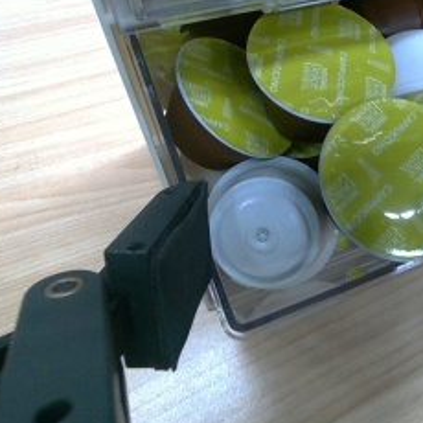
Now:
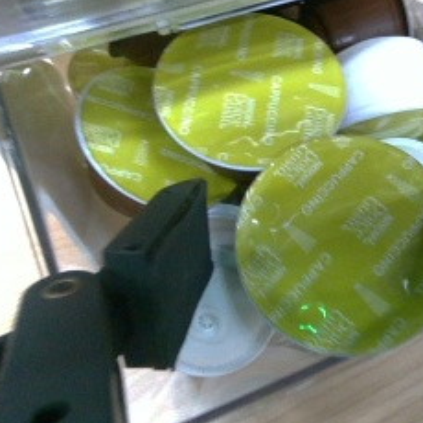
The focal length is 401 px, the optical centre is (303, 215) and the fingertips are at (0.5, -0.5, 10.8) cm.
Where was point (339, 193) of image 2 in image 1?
[399, 142]
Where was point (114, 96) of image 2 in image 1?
[201, 61]
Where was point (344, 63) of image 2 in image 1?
[391, 47]
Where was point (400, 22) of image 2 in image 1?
out of view
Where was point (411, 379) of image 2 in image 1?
[419, 318]
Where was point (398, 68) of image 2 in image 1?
out of view
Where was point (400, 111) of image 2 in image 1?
out of view
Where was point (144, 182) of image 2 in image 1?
[231, 132]
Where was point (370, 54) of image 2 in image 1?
[407, 42]
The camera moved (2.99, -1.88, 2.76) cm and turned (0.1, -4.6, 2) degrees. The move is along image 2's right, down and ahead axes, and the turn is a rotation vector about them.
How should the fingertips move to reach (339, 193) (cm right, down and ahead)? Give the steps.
Match in image 1: (399, 142)
Lens distortion: small
With the camera's turn undone = (399, 142) rotated by (-0.1, 4.6, -2) degrees = (431, 137)
Parallax in x = 431 − 339 = 92 px
Pixels from centre = 431 − 303 = 128 px
Depth = (focal length × move right − pixels from centre × move ahead) / parallax = (401 × 2.99 − 128 × 2.76) / 92 = (1198.99 − 353.28) / 92 = 845.71 / 92 = 9.2 cm
Right of the camera = (x − centre x) × depth / focal length = (339 − 303) × 9.2 / 401 = 0.8 cm
Down from the camera = (y − centre y) × depth / focal length = (193 − 215) × 9.2 / 401 = -0.5 cm
From the fingertips = (right, down, depth) − fingertips = (0.8, -0.5, 9.2) − (0.5, -0.5, 10.8) = (0.3, 0.0, -1.6) cm
Is that point where the fingertips would close? yes
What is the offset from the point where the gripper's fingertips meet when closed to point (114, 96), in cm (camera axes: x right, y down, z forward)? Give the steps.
Match in image 1: (201, 61)
Lens distortion: small
With the camera's turn undone = (201, 61) rotated by (-0.1, 4.6, -2) degrees = (230, 68)
Parallax in x = 230 − 114 = 116 px
Pixels from centre = 230 − 303 = -73 px
Depth = (focal length × move right − pixels from centre × move ahead) / parallax = (401 × 2.99 − (-73) × 2.76) / 116 = (1198.99 − (-201.48)) / 116 = 1400.47 / 116 = 12.1 cm
Right of the camera = (x − centre x) × depth / focal length = (114 − 303) × 12.1 / 401 = -5.7 cm
Down from the camera = (y − centre y) × depth / focal length = (96 − 215) × 12.1 / 401 = -3.6 cm
From the fingertips = (right, down, depth) − fingertips = (-5.7, -3.6, 12.1) − (0.5, -0.5, 10.8) = (-6.2, -3.1, 1.3) cm
Is that point where the fingertips would close? no
